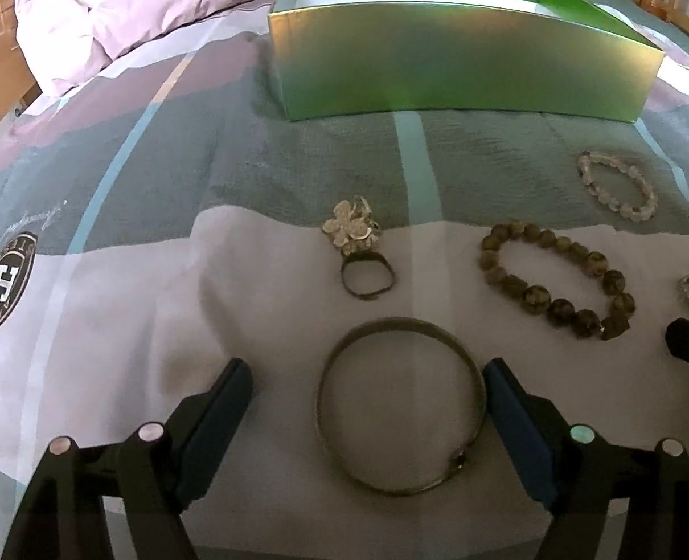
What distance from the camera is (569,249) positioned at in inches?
5.22

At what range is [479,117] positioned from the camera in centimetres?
18.8

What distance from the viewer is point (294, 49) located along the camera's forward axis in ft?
0.503

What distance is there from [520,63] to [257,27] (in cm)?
30.1

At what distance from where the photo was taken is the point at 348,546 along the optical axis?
0.281ft

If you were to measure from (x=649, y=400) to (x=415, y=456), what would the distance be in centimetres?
10.0

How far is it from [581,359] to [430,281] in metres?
0.069

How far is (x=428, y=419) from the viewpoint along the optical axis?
4.17 inches

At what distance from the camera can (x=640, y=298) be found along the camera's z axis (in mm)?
118

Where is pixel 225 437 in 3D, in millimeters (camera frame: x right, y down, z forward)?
(-36, 47, 93)

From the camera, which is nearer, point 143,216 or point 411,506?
point 411,506

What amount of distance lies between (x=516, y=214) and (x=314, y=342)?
107 millimetres

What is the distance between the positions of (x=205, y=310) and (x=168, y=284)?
0.026 metres

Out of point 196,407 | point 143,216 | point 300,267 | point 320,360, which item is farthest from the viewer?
point 143,216

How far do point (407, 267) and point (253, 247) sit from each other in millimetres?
65

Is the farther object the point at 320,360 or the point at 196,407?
the point at 320,360

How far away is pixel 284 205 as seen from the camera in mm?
158

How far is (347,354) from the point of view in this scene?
12.0cm

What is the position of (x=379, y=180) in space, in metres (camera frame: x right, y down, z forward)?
(0.016, -0.047, 0.162)

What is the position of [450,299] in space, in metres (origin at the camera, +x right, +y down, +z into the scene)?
(0.040, 0.007, 0.128)

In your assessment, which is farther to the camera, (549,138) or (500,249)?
(549,138)

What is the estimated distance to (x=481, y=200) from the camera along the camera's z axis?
0.152 m

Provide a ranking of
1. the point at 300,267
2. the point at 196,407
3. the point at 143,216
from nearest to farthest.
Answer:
the point at 196,407, the point at 300,267, the point at 143,216
